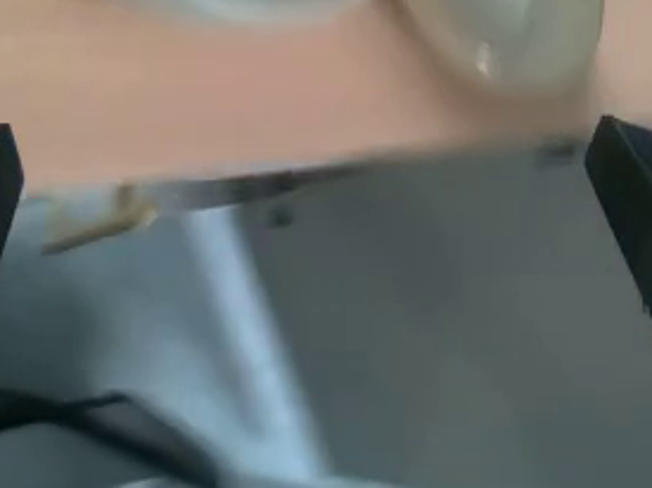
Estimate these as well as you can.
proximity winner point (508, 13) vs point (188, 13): point (188, 13)
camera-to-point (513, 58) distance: 38 cm
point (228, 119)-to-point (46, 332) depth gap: 71 cm
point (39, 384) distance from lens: 99 cm
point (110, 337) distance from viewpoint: 105 cm
